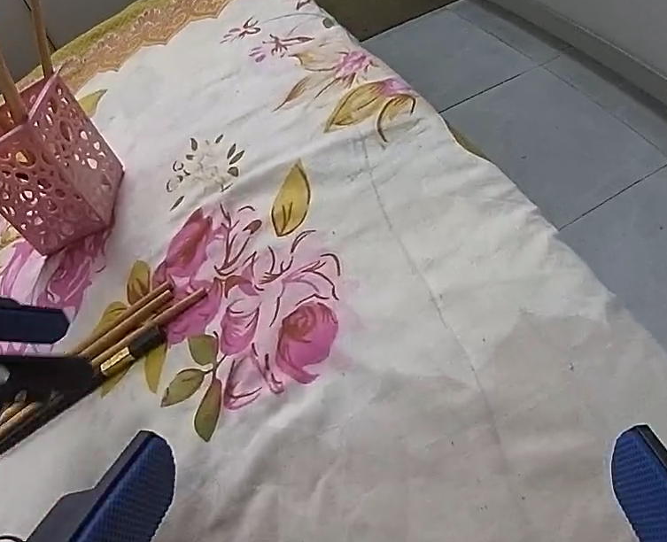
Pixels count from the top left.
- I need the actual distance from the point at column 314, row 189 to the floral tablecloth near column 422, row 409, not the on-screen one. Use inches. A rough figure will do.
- ~6 in
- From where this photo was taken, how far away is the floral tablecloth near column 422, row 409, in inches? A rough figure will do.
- ~8 in
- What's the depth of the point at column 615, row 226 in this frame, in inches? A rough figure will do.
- ~23 in
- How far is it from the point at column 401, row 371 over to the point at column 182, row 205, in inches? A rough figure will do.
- ~8 in
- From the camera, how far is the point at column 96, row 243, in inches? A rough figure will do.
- ~14 in
